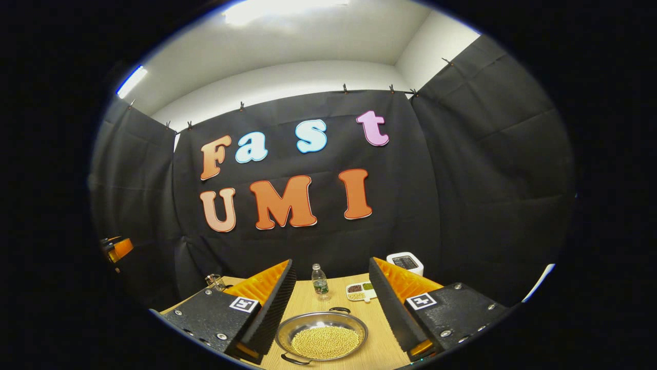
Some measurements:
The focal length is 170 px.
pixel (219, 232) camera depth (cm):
83.2
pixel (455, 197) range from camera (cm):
75.0
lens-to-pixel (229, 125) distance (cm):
90.4
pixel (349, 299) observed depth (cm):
52.3
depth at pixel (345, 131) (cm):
90.8
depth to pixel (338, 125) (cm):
91.7
